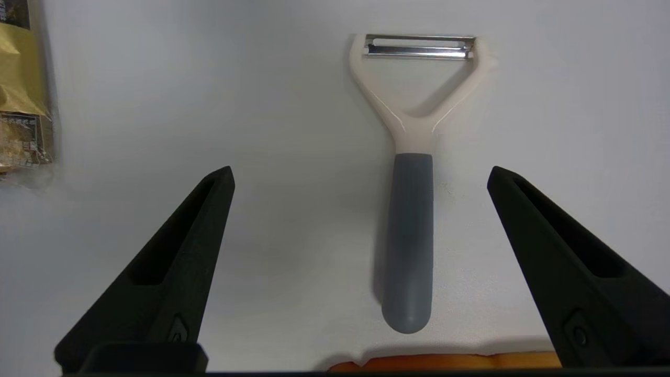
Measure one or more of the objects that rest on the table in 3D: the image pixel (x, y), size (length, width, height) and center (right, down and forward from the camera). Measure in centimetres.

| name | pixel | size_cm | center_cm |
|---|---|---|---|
| vegetable peeler | [406, 303] | [14.3, 6.8, 2.2] | [3.9, -0.6, 16.2] |

